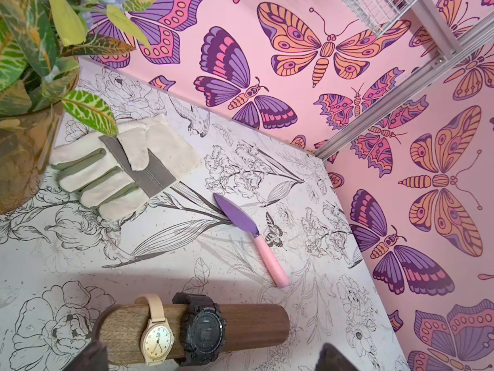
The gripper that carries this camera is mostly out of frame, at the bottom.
left or right to line up w/ the cream watch at x=157, y=340? Answer: Left
fingertips to the black digital watch at x=203, y=336 under 0.4 m? Answer: Yes
What depth would a depth sensor at the camera report for the cream watch at x=157, y=340? Answer: Approx. 0.257 m
